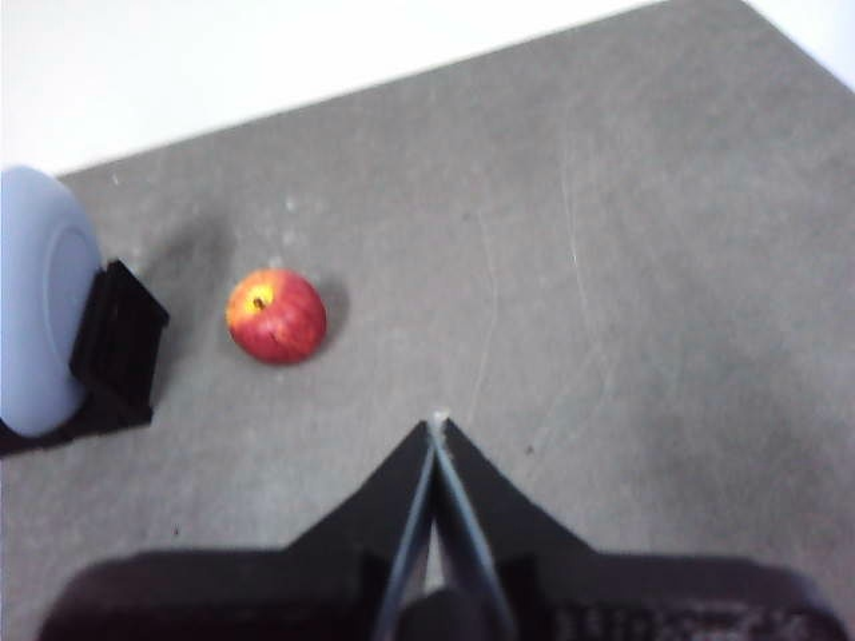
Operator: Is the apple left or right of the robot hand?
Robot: left
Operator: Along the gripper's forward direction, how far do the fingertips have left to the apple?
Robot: 303mm
